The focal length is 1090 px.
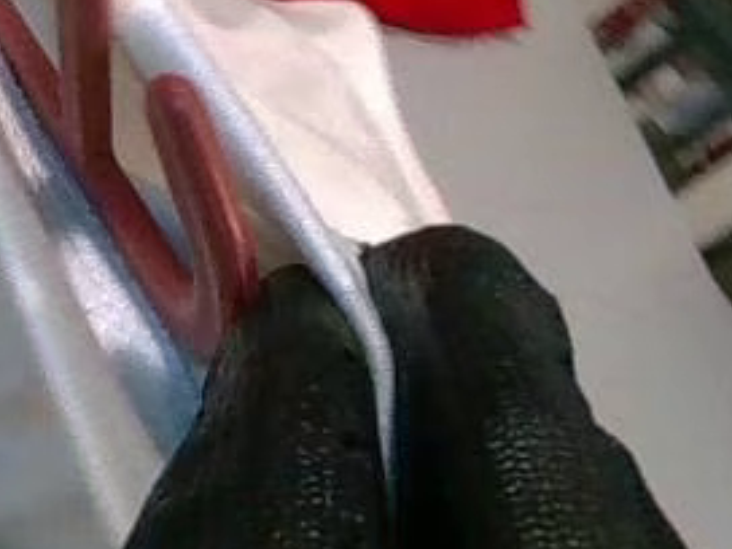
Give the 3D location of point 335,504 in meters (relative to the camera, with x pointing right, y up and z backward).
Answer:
(-0.002, -0.013, -0.062)

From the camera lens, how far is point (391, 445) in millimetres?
74

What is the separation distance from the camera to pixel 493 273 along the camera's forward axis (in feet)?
0.270

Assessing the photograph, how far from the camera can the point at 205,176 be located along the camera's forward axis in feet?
0.291

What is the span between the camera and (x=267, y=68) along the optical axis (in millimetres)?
455

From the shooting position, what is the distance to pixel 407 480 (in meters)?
0.071

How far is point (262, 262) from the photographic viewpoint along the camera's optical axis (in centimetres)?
8.8

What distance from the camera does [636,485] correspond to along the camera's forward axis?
0.221 feet

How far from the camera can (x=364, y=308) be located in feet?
0.266

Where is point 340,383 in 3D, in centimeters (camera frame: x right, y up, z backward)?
(-0.2, -0.7, -7.1)

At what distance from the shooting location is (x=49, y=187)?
11.0 centimetres
